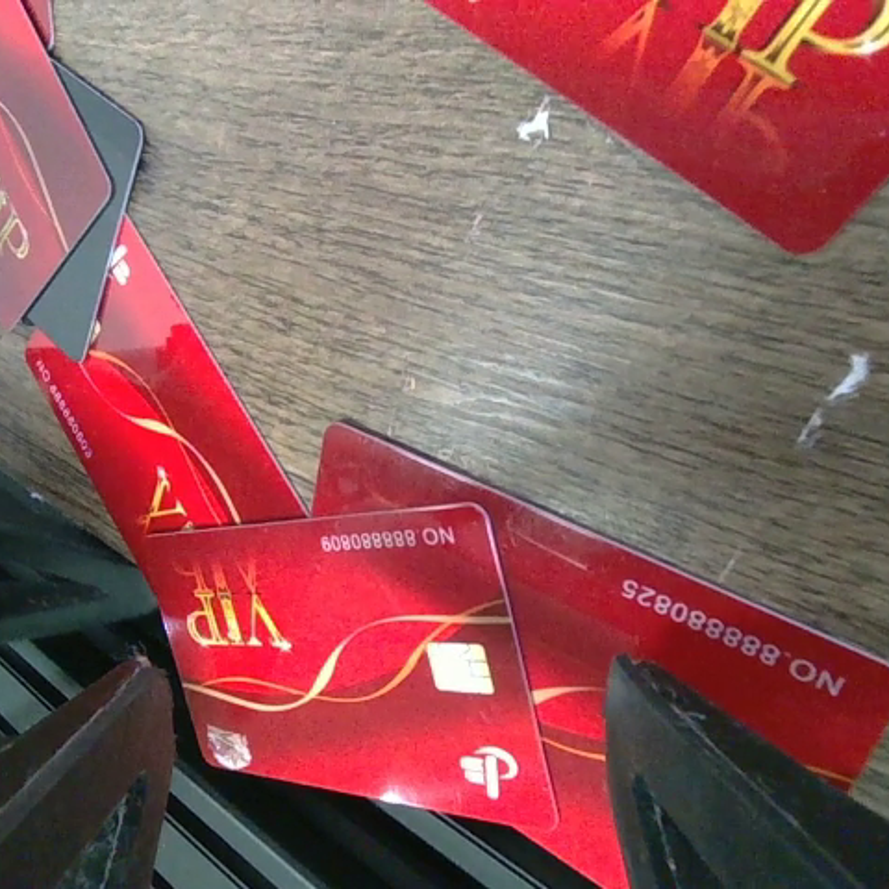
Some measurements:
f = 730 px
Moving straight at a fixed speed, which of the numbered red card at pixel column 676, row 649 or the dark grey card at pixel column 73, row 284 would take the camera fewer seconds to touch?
the numbered red card
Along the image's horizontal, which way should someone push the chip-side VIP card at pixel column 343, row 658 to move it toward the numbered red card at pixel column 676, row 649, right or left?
right
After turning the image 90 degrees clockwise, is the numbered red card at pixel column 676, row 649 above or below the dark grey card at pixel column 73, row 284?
below
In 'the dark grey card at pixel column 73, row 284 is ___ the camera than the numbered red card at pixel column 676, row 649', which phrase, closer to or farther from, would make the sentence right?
farther from
